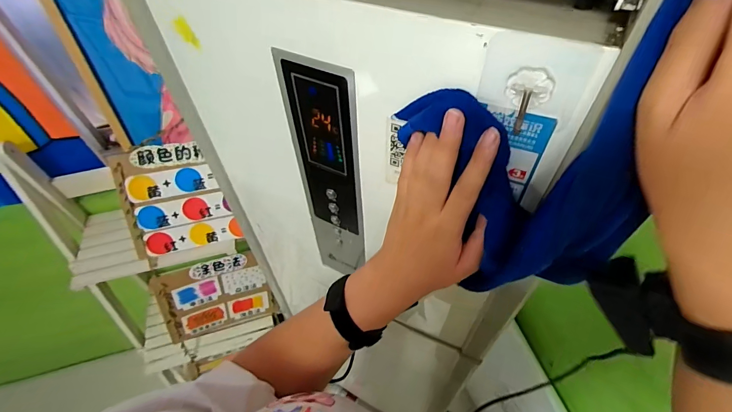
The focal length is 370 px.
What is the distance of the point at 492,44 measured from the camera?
221 mm

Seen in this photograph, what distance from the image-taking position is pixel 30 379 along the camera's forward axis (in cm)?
132.5

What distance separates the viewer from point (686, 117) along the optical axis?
0.16m

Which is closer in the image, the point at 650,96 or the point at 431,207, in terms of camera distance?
the point at 650,96

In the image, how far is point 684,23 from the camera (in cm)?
16.1

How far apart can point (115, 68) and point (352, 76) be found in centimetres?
76.0

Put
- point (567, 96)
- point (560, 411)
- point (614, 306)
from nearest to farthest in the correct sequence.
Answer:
point (567, 96) < point (614, 306) < point (560, 411)

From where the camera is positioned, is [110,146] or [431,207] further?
[110,146]

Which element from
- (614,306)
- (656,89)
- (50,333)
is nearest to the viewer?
(656,89)

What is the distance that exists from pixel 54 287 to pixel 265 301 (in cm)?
68.1

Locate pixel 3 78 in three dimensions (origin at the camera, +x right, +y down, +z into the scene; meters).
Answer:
(-0.682, -0.239, 0.691)

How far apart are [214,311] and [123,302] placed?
279 millimetres

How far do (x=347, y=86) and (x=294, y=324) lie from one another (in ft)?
0.77

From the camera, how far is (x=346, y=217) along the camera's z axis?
1.458 feet

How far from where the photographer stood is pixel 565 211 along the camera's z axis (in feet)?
0.79

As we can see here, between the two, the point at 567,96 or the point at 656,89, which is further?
the point at 567,96

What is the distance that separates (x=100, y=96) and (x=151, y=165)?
0.656ft

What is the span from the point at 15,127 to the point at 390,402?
4.080ft

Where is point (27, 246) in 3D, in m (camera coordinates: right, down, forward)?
(-0.880, 0.105, 0.955)

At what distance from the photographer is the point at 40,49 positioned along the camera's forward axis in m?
0.76

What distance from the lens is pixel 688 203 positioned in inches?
7.25

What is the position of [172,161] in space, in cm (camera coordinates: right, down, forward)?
(-40.8, -9.3, 77.4)

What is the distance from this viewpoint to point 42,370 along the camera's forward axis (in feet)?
4.37
